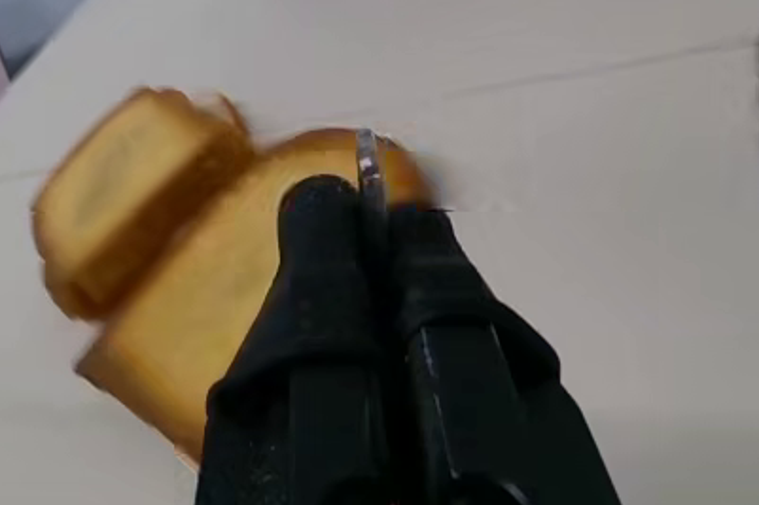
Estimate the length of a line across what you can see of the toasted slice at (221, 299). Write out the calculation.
True size ~ 13.6 cm
Edges: (136, 414), (348, 131)
Size in pixels = sqrt((348 - 136)**2 + (414 - 131)**2) = 354 px
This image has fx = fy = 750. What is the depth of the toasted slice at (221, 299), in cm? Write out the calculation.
Depth = focal length * true size / size in pixels = 750 * 13.6 / 354 = 28.8 cm
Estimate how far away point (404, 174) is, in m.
0.268
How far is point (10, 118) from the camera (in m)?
0.668
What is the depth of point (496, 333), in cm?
7.0
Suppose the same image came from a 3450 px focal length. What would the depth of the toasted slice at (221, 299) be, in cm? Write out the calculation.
Depth = focal length * true size / size in pixels = 3450 * 13.6 / 354 = 132.5 cm
